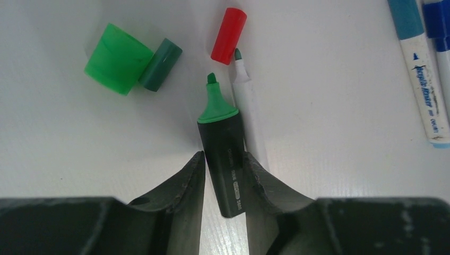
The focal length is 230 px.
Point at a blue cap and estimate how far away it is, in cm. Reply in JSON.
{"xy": [405, 14], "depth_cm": 14.0}
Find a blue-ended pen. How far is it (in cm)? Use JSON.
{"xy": [411, 34], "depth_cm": 14.3}
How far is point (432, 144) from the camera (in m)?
0.176
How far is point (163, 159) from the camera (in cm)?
15.6
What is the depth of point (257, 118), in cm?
15.0
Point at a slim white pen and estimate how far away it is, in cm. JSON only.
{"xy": [242, 86], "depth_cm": 13.9}
